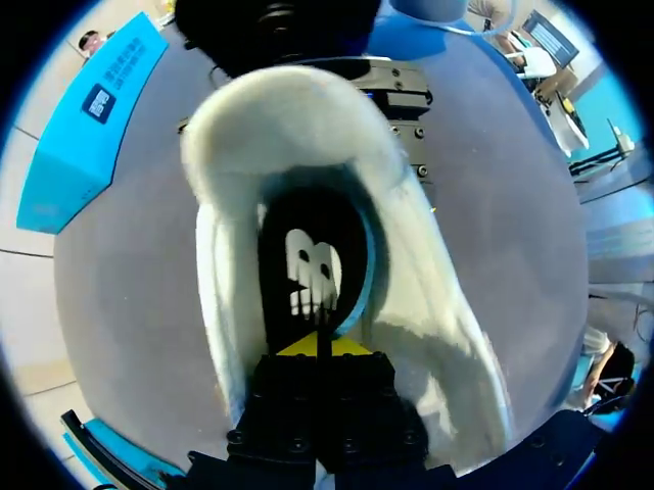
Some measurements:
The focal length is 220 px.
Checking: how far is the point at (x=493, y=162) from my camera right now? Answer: approximately 0.148 meters
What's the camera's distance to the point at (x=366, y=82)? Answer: approximately 0.073 meters
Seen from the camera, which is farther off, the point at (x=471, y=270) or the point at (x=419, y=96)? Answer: the point at (x=471, y=270)
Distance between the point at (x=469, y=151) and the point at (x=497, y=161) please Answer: approximately 0.037 meters
